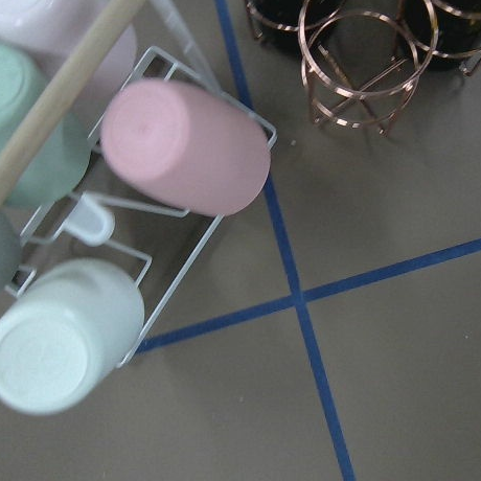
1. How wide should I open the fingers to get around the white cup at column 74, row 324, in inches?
2.3 in
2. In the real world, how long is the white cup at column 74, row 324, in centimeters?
9.9 cm
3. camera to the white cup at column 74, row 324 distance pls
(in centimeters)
24.6 cm
